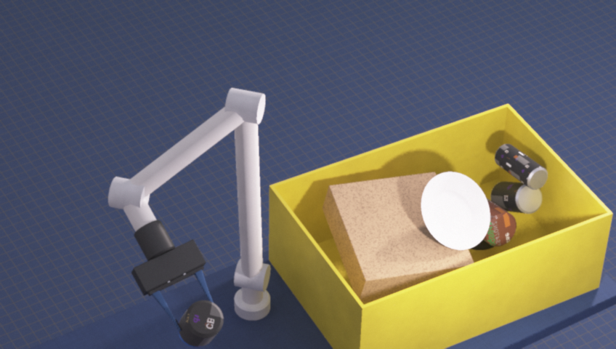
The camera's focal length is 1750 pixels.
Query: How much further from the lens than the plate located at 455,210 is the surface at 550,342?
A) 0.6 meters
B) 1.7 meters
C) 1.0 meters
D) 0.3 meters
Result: C)
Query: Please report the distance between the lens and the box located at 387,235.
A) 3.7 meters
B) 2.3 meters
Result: A)
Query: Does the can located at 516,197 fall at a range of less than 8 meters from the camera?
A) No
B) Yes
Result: B)
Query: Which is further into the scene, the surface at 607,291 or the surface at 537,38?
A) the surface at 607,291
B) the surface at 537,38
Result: B)
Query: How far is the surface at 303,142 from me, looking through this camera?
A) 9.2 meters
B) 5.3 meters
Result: B)
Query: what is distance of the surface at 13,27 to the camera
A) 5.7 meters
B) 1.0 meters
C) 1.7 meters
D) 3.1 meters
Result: A)
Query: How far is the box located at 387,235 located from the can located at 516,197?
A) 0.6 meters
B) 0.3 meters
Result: B)
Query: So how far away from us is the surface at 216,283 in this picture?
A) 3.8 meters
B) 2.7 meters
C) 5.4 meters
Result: A)
